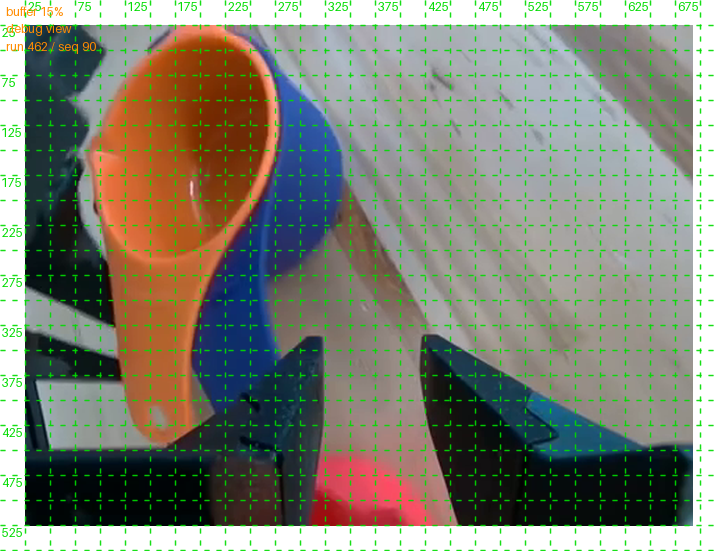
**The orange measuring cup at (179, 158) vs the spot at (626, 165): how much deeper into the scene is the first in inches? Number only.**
1.4

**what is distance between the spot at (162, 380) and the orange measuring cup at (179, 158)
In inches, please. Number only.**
3.5

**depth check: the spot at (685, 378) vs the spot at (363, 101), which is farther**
spot at (363, 101)

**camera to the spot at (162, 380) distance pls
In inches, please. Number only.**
5.7

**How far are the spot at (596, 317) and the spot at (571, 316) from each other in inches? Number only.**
0.3

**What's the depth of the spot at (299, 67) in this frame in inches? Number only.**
7.9

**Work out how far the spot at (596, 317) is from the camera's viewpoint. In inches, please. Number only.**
5.5

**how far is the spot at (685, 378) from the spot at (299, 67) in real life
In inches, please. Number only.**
7.2

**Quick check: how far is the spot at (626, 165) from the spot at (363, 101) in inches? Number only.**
3.9

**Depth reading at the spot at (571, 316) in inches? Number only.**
5.6

